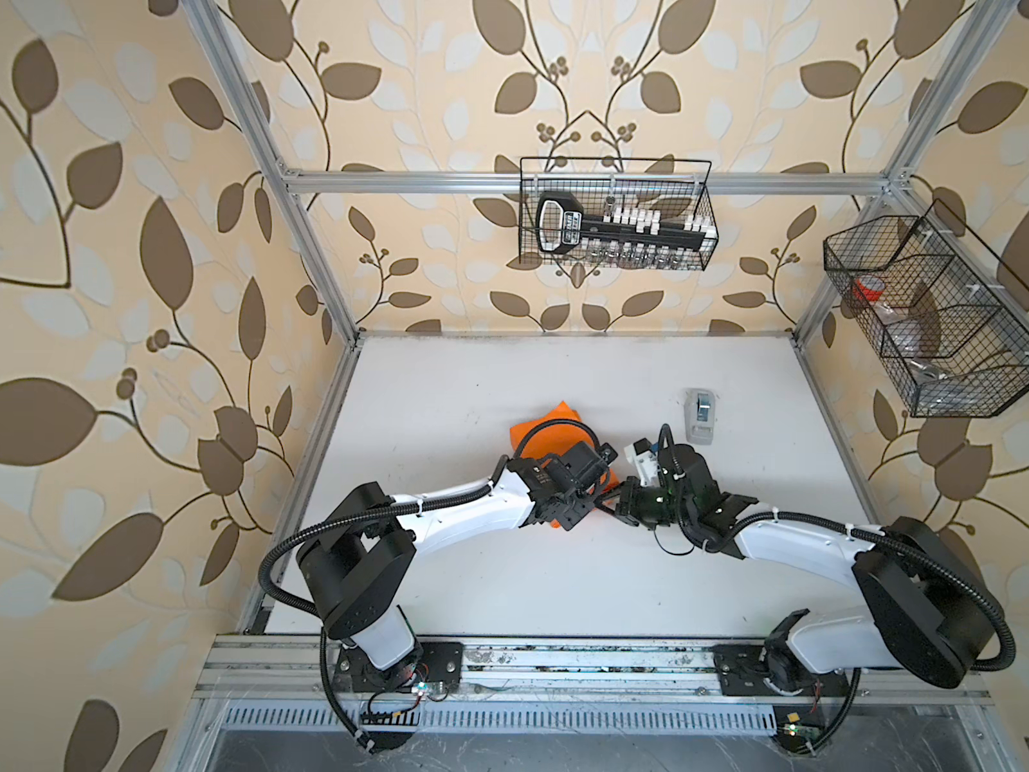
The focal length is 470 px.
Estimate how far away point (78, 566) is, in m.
0.554
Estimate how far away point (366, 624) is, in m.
0.469
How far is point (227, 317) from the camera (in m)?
0.825
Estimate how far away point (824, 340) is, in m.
1.186
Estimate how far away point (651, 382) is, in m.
1.142
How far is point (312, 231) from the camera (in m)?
1.036
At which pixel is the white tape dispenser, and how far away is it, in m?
(700, 403), 1.023 m
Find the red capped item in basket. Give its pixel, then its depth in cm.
(867, 286), 88.8 cm
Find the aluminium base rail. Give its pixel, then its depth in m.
(257, 684), 0.742 m
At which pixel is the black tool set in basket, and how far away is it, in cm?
(561, 226), 86.1 cm
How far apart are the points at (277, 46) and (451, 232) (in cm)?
41.2
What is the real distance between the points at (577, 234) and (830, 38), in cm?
50.1
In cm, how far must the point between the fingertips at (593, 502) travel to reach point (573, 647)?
23.6
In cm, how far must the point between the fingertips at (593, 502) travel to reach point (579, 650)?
23.8
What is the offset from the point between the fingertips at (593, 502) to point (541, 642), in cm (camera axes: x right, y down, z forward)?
-9.4, 21.5, -6.6
